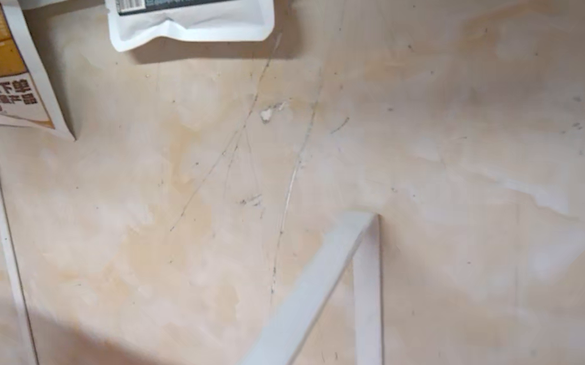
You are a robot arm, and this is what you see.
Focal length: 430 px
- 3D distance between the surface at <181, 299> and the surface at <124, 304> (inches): 2
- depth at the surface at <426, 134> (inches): 7
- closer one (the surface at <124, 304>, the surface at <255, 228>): surface at <255, 228>
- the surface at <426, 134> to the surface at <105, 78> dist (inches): 7
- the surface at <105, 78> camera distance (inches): 9
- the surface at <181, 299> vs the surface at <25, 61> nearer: surface at <25, 61>
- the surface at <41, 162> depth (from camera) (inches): 11
